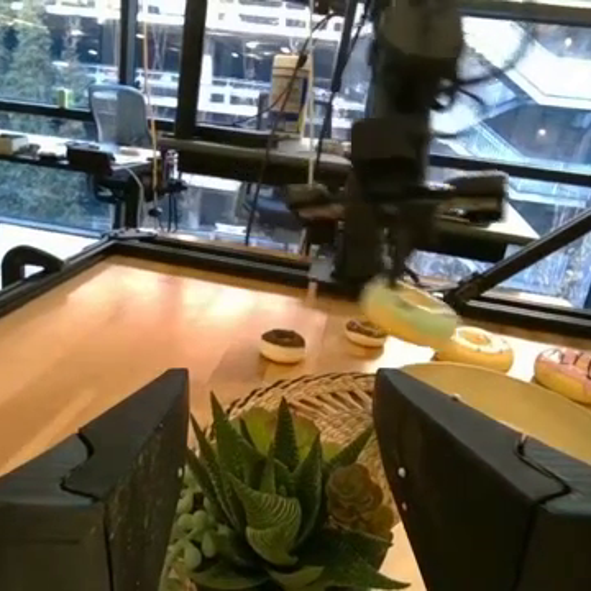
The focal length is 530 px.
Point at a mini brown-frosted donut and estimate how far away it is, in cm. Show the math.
Position in the image: (283, 343)
Edges: (260, 346), (304, 346)
Size in the image = 304 − 260 = 44 px
Actual size ≈ 4.6 cm
Depth = focal length × actual size ÷ size in the image = 530 × 4.6 ÷ 44 = 55.4 cm
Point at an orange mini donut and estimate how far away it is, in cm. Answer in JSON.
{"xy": [578, 375], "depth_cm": 54.3}
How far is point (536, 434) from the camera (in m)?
0.438
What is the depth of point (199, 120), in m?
1.257
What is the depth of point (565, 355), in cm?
58.7
